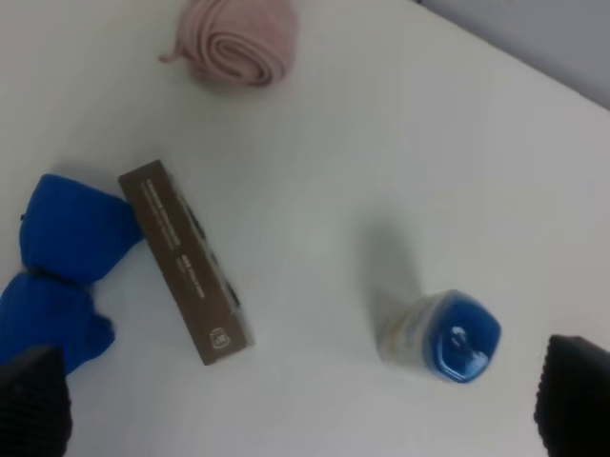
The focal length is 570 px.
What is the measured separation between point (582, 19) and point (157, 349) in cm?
44.1

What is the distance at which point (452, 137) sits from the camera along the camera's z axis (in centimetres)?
50.8

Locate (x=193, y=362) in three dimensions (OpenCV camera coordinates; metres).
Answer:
(-0.087, 0.103, 0.455)

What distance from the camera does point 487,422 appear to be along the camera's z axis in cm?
45.9

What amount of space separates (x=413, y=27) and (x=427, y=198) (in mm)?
162

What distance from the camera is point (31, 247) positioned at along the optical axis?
416 mm

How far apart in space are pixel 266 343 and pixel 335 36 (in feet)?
0.92

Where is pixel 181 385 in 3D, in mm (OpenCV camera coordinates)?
(-95, 120, 451)

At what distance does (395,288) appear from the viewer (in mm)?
476

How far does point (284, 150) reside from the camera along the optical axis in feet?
1.62

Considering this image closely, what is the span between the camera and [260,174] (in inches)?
19.27

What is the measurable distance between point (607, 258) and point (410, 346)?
241 mm

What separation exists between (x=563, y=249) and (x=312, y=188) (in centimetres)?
22.1

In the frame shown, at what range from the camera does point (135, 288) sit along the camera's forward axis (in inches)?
18.31

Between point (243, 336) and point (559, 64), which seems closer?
point (243, 336)

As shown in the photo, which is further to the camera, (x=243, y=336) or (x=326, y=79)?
(x=326, y=79)

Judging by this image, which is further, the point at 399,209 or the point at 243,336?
the point at 399,209

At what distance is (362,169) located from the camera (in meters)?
0.50

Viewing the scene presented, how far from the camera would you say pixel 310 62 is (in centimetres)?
51.4

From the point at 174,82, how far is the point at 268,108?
84 mm

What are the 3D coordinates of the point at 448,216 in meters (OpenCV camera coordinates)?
(0.125, -0.013, 0.493)
